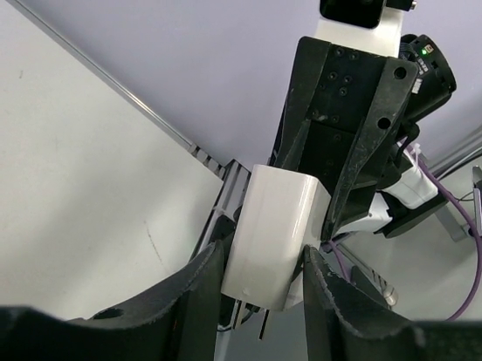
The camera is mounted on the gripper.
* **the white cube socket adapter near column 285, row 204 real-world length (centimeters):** 6
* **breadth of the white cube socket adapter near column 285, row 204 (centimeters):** 3
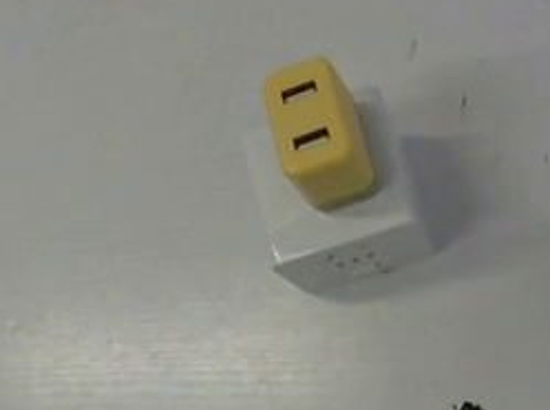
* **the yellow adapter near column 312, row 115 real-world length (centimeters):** 5
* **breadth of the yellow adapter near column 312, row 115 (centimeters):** 3
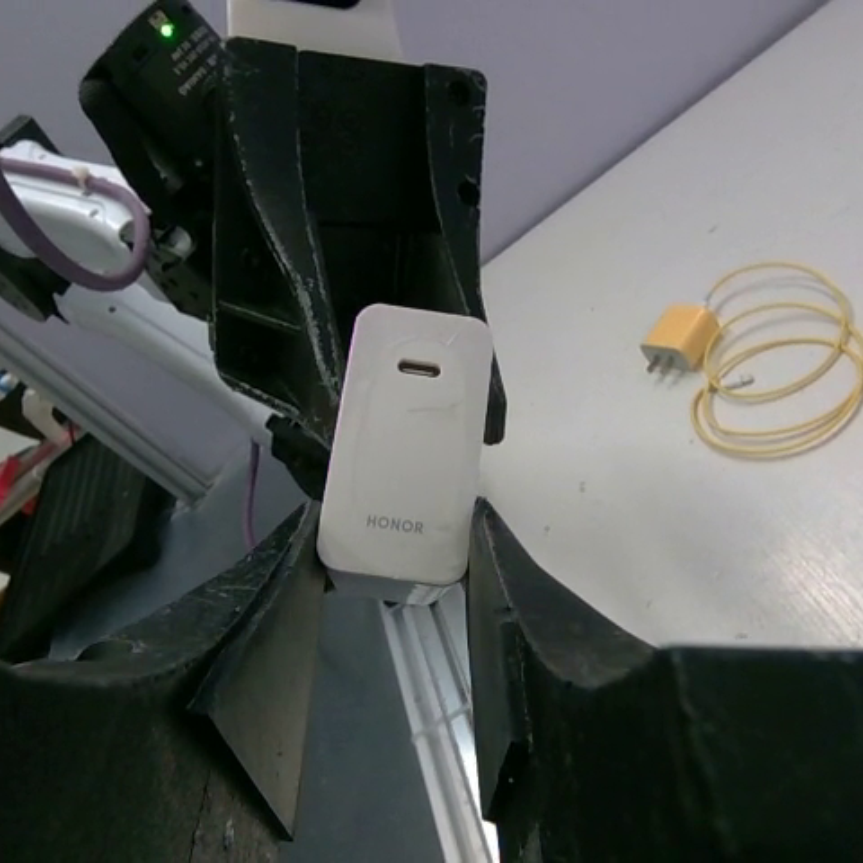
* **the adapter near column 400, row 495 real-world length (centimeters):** 6
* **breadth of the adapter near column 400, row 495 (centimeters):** 3
